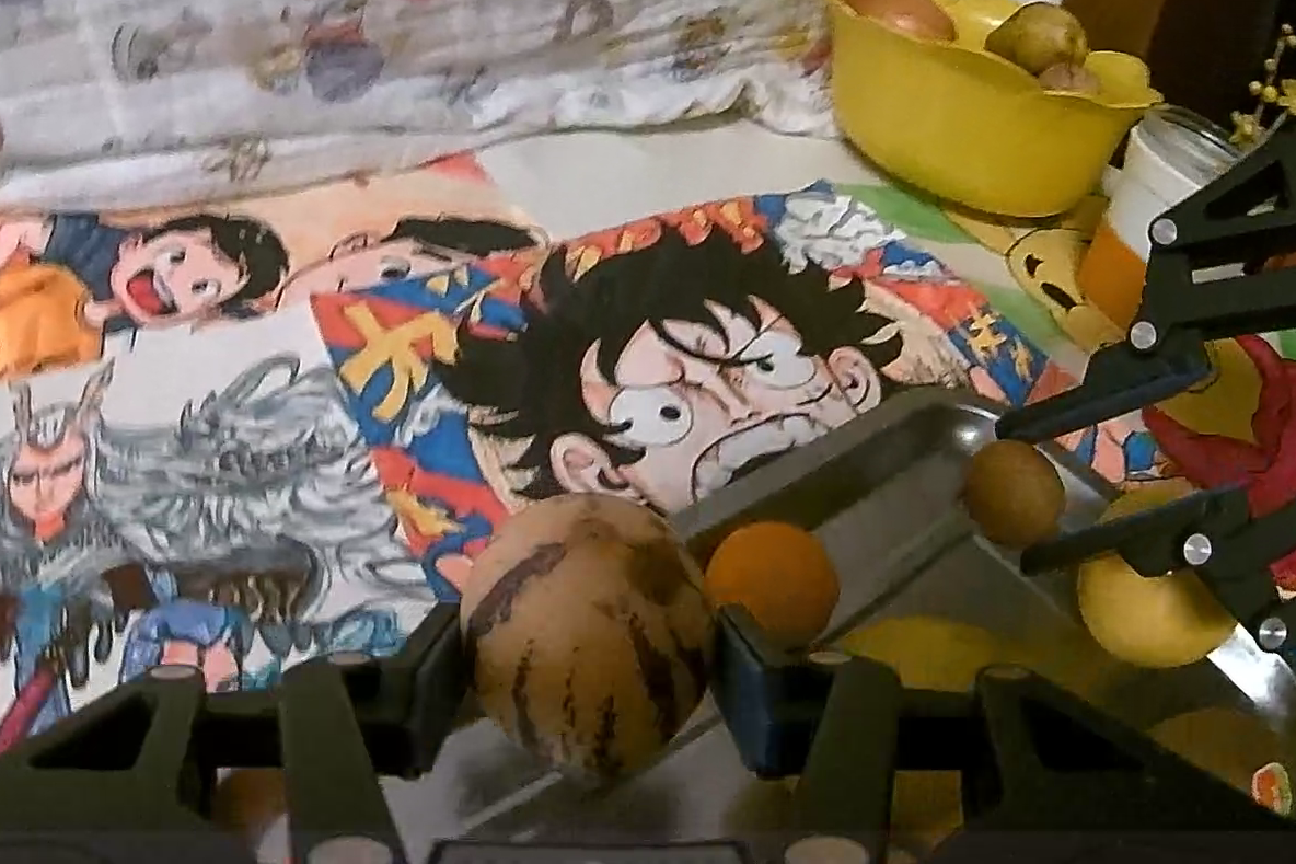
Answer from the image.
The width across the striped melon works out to 4.7 cm.
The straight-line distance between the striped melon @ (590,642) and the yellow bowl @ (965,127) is 34.6 cm.
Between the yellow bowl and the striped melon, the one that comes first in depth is the striped melon.
